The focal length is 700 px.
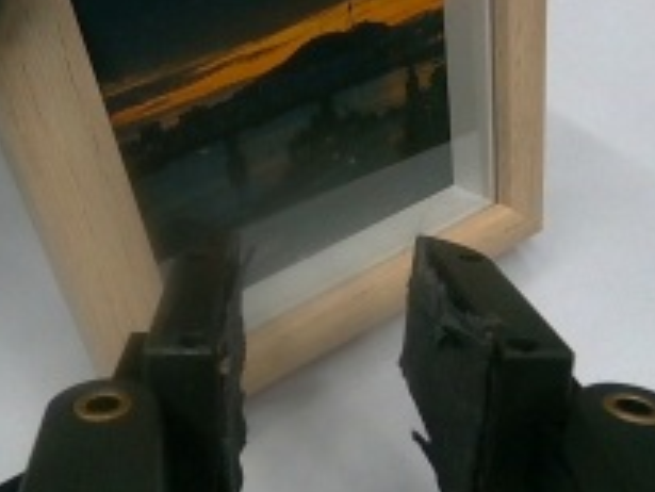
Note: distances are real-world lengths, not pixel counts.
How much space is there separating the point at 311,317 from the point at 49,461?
10.7cm

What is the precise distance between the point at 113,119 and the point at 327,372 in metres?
0.08

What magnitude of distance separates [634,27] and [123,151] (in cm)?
22.6

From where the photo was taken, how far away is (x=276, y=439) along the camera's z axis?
0.16 m

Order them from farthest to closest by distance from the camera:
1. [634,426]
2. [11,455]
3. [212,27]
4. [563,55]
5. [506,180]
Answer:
[563,55] > [506,180] > [11,455] > [212,27] > [634,426]

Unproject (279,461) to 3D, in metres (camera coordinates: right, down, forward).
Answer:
(-0.011, 0.049, 0.156)

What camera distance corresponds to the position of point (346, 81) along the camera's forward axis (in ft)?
0.50

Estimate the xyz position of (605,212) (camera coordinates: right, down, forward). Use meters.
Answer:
(0.081, -0.010, 0.215)

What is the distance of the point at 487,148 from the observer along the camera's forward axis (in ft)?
0.59

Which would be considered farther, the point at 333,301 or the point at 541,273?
the point at 541,273

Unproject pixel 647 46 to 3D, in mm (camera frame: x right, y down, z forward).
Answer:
(117, -74, 271)

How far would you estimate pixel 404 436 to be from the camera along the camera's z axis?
16.3 centimetres

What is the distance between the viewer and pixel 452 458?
0.287 feet

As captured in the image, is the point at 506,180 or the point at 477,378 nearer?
the point at 477,378

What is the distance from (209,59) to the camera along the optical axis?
13.2 cm

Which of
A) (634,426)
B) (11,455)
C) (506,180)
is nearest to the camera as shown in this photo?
(634,426)

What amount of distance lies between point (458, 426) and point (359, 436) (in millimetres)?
80

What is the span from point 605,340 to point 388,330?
0.06m

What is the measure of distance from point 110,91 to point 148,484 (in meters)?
0.08

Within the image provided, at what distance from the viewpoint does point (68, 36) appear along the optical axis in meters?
0.11

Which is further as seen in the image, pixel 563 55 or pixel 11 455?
pixel 563 55

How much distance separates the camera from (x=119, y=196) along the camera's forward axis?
128mm

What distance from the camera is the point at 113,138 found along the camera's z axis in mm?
124
